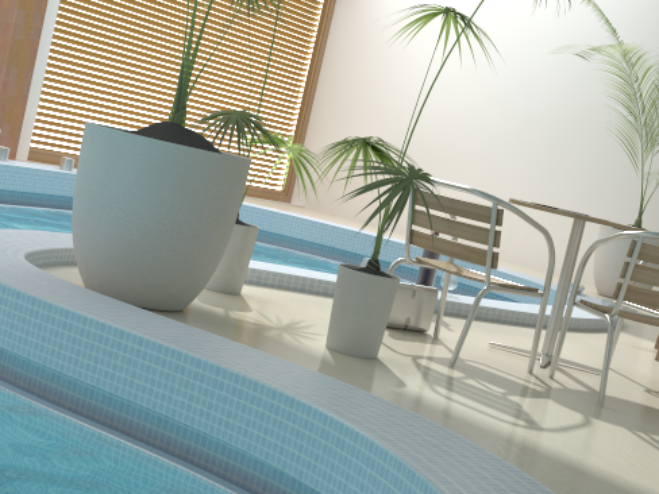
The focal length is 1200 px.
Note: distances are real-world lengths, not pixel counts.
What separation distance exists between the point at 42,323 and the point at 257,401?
2.98 feet

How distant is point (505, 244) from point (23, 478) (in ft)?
34.0

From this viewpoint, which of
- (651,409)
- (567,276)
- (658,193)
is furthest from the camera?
(658,193)

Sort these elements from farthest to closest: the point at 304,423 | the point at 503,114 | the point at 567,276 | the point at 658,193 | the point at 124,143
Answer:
the point at 503,114, the point at 658,193, the point at 567,276, the point at 124,143, the point at 304,423

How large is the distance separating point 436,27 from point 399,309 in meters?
8.73

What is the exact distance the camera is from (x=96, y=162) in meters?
4.48

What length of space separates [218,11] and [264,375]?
10.6m

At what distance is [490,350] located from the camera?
18.6ft

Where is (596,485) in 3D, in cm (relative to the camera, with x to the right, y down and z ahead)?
(75, 67, 335)

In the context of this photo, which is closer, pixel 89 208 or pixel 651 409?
pixel 89 208

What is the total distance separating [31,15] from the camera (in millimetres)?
10620

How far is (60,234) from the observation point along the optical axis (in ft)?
18.7

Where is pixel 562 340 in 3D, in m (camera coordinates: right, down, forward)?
(1.01, 0.41, 5.18)

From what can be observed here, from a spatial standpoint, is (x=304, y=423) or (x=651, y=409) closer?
(x=304, y=423)

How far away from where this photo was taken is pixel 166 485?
10.9ft

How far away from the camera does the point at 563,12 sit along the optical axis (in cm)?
1289

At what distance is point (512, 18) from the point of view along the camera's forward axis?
1326 cm

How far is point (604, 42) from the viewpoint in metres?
12.6

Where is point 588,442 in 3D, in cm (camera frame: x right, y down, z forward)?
(86, 65, 395)

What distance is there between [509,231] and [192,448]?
32.1 ft

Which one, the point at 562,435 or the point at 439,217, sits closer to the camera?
the point at 562,435

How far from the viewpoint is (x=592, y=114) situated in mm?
12605

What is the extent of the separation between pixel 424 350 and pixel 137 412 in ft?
5.75
